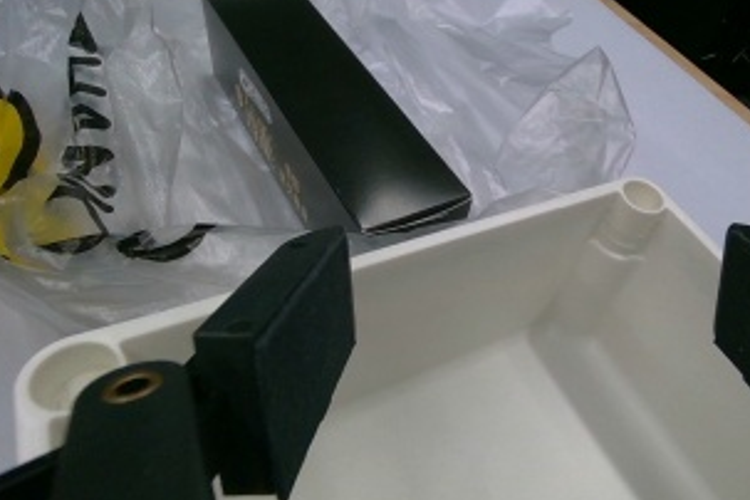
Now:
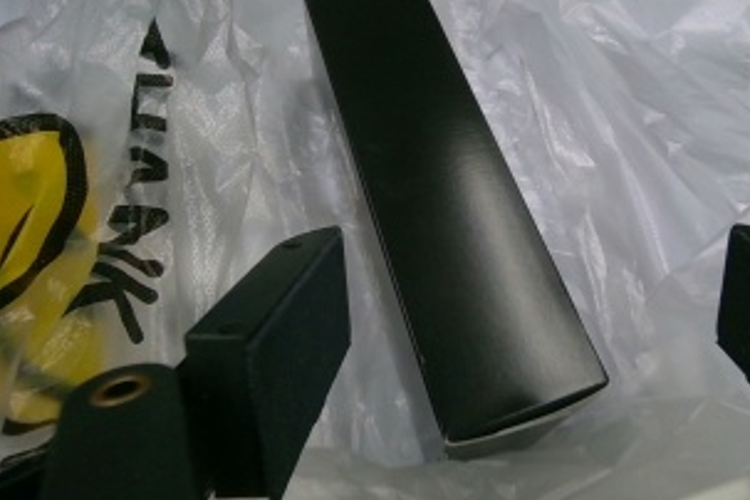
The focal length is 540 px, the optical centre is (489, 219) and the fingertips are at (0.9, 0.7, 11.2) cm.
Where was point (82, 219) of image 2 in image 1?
[39, 157]
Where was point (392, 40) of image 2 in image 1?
[282, 18]
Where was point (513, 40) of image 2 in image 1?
[377, 35]
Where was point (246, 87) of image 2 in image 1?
[169, 55]
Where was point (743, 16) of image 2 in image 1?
[543, 0]
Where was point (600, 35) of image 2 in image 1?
[442, 24]
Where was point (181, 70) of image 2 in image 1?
[108, 52]
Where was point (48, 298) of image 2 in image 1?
[29, 194]
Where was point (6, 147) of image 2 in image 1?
out of view
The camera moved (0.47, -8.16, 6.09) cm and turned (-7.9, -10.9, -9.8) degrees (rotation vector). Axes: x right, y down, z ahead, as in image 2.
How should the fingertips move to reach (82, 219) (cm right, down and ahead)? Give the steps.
Match in image 1: (39, 157)
Lens distortion: small
Corrected for the turn = (39, 157) rotated by (7.9, 10.9, 9.8) degrees = (200, 31)
Disparity in y = 31 - 219 = -188 px
Pixels from centre = 31 - 219 = -188 px
Depth = (focal length · move down - pixels from centre · move ahead) / disparity = (540 · (-8.16) - (-188) · 6.09) / (-188) = (-4406.4 - (-1144.92)) / (-188) = -3261.48 / (-188) = 17.3 cm
Right of the camera = (x - centre x) · depth / focal length = (82 - 489) · 17.3 / 540 = -13.0 cm
Down from the camera = (y - centre y) · depth / focal length = (219 - 219) · 17.3 / 540 = 0.0 cm
Offset = (right, down, depth) - fingertips = (-13.0, 0.0, 17.3) - (0.9, 0.7, 11.2) = (-13.9, -0.7, 6.1) cm
Between the fingers? no
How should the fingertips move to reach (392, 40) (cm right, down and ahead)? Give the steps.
Match in image 1: (282, 18)
Lens distortion: small
Corrected for the turn = (282, 18) rotated by (7.9, 10.9, 9.8) degrees = (427, -85)
Disparity in y = -85 - 40 = -125 px
Pixels from centre = -85 - 219 = -304 px
Depth = (focal length · move down - pixels from centre · move ahead) / disparity = (540 · (-8.16) - (-304) · 6.09) / (-125) = (-4406.4 - (-1851.36)) / (-125) = -2555.04 / (-125) = 20.4 cm
Right of the camera = (x - centre x) · depth / focal length = (392 - 489) · 20.4 / 540 = -3.7 cm
Down from the camera = (y - centre y) · depth / focal length = (40 - 219) · 20.4 / 540 = -6.8 cm
Offset = (right, down, depth) - fingertips = (-3.7, -6.8, 20.4) - (0.9, 0.7, 11.2) = (-4.6, -7.5, 9.2) cm
Between the fingers? no
